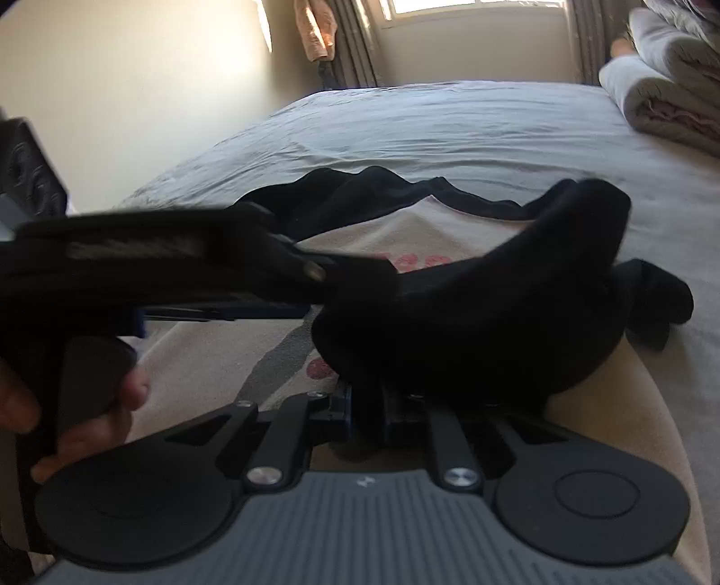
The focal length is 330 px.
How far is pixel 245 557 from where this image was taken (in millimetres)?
37

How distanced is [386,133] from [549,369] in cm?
61.3

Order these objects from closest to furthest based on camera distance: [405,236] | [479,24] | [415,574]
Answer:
[415,574]
[405,236]
[479,24]

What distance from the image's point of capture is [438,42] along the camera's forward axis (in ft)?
6.096

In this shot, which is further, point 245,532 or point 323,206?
point 323,206

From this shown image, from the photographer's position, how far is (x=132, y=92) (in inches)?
47.67

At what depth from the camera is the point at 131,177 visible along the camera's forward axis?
1368mm

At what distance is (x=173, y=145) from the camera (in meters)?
1.534

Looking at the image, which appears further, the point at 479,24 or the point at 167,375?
the point at 479,24

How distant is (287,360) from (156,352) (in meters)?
0.116

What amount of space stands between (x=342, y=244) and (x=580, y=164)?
323 mm

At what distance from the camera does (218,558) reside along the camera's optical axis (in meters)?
0.036

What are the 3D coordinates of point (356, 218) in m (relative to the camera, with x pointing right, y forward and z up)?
(-0.006, 0.300, 0.074)

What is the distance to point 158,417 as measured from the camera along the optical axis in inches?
7.19

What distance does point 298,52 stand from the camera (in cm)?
210.5

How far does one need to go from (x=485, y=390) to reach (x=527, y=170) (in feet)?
1.138

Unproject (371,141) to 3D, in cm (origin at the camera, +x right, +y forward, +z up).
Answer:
(1.5, 57.2, 29.2)

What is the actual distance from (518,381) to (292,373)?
0.133m

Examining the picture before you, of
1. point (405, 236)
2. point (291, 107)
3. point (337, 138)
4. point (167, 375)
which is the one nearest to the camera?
point (167, 375)

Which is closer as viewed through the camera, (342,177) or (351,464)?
(351,464)

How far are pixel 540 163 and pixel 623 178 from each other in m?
0.113

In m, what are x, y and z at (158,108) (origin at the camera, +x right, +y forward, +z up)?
(-1.145, 1.380, 1.067)

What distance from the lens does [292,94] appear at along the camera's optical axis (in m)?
2.192
